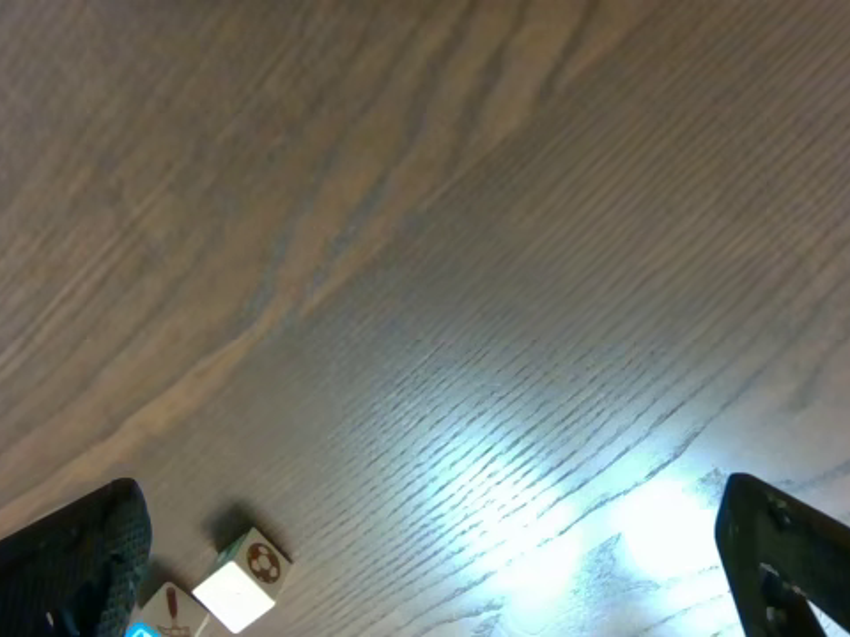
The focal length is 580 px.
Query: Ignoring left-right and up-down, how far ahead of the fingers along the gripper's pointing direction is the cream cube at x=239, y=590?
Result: Roughly 122 mm
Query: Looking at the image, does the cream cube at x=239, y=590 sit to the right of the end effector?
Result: No
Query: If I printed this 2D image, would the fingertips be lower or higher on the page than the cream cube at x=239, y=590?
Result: Higher
